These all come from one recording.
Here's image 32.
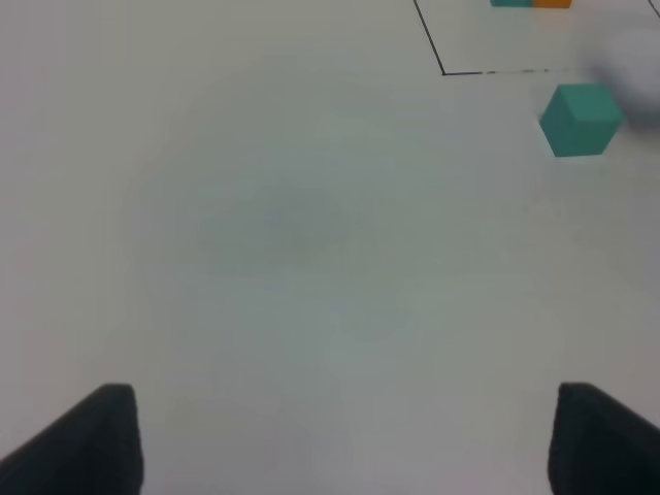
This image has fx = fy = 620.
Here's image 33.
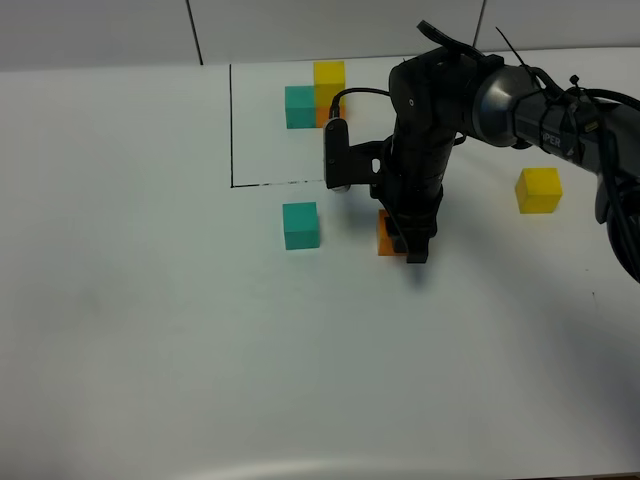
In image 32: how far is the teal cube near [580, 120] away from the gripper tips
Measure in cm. approx. 40.8 cm
